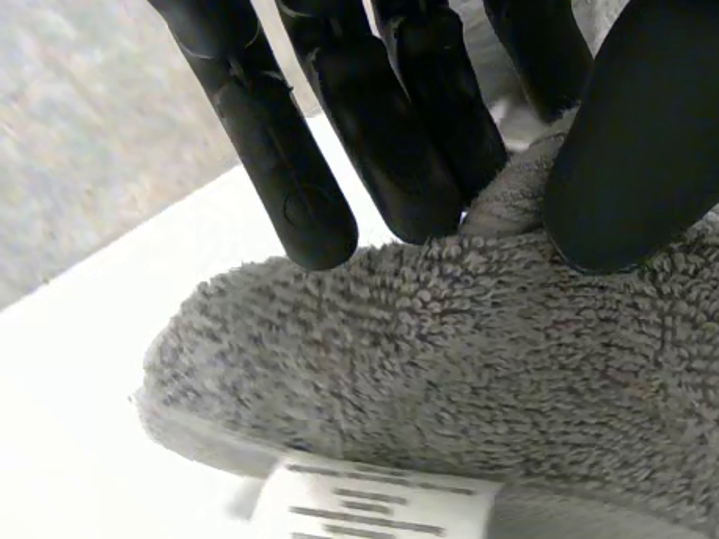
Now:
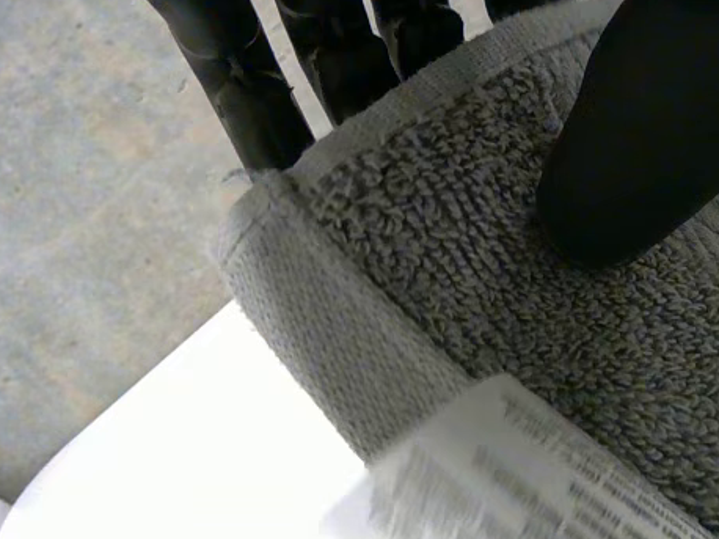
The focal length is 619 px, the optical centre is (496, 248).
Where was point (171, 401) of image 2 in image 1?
out of view
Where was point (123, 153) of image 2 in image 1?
out of view
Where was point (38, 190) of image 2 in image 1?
out of view
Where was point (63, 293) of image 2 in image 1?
out of view
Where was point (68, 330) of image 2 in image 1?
out of view
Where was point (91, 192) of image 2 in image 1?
out of view
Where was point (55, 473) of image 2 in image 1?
out of view
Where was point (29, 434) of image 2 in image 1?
out of view
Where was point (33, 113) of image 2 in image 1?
out of view
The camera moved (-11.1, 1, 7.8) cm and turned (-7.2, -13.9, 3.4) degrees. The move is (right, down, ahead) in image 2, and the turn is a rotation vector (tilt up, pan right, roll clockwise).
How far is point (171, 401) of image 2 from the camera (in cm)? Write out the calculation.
In image 1: out of view, so can't triangulate
Depth ≈ 41.5 cm
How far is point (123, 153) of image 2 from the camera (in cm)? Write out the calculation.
In image 1: out of view, so can't triangulate
Depth ≈ 46.7 cm
